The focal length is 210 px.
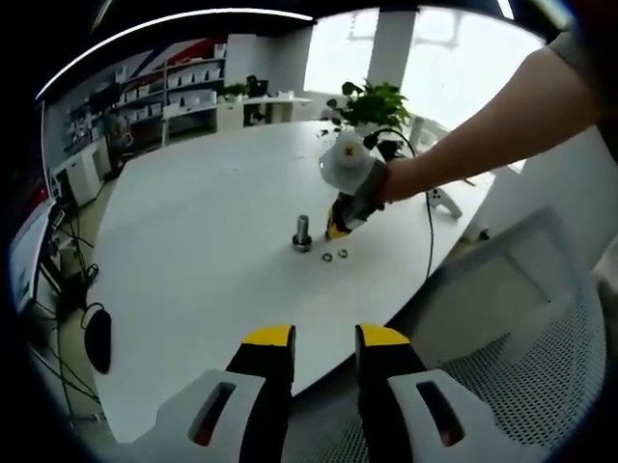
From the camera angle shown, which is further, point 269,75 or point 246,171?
point 269,75

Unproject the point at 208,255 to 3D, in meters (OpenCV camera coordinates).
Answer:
(-0.212, 0.035, 0.341)

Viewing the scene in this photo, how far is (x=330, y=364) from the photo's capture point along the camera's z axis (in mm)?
233

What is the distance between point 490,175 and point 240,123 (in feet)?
10.975

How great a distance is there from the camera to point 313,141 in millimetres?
924

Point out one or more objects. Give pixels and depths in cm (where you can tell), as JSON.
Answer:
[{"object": "stud", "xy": [302, 231], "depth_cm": 35.5}, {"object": "grey mesh chair", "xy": [521, 318]}]

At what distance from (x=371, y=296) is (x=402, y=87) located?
113.31 inches

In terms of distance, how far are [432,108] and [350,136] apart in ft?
8.625

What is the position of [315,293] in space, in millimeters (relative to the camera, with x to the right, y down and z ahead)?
(-10, 90, 314)

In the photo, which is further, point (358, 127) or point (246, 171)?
point (358, 127)

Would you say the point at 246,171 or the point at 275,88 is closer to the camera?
the point at 246,171

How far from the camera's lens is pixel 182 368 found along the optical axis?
18.6cm

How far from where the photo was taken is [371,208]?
0.304 meters

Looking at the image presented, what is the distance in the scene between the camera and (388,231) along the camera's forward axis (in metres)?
0.456

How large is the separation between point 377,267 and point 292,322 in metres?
0.185

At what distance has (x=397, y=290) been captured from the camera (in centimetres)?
33.2

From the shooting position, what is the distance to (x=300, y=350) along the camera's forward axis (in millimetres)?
243

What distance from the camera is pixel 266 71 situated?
414.8 cm
